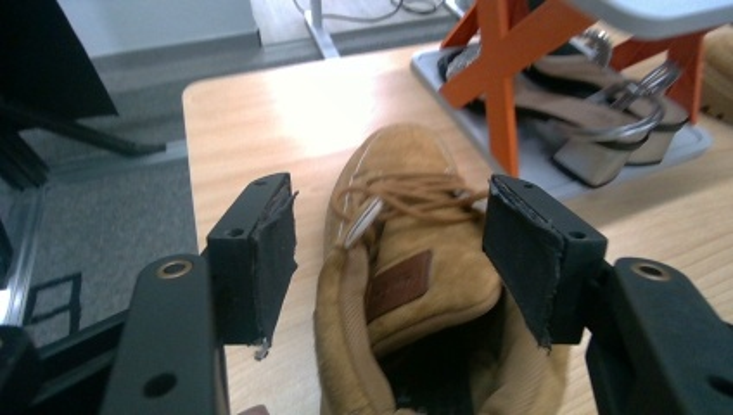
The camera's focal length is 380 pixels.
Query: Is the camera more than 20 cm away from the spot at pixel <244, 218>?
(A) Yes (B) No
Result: B
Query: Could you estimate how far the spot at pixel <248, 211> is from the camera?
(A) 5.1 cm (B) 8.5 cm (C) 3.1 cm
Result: B
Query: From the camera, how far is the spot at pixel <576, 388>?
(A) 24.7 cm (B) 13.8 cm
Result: A
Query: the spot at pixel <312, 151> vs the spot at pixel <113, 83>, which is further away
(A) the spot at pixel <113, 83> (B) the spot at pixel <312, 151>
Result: A
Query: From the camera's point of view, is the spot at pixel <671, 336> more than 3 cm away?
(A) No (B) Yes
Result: B
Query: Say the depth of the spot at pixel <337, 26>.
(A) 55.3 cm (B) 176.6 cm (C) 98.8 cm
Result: B
